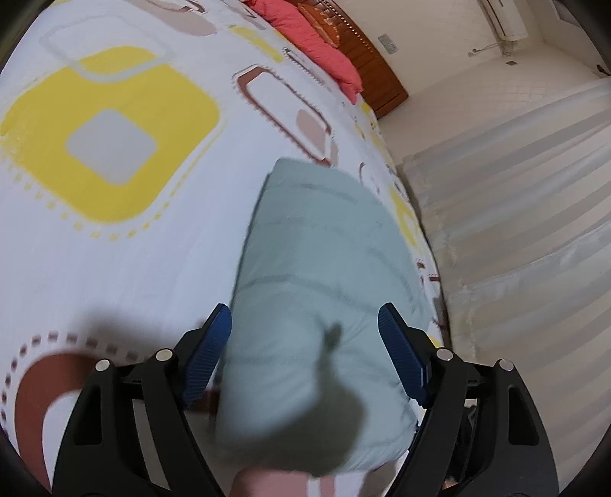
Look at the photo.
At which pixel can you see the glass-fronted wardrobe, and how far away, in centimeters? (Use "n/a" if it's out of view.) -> n/a
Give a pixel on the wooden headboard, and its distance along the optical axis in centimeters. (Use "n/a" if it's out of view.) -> x=367, y=57, 124.0 cm
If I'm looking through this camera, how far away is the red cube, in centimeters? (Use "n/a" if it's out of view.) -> n/a
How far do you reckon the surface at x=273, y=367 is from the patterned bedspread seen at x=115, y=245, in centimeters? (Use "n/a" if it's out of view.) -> Roughly 11.9 cm
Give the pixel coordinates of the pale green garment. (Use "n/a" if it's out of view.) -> x=317, y=291
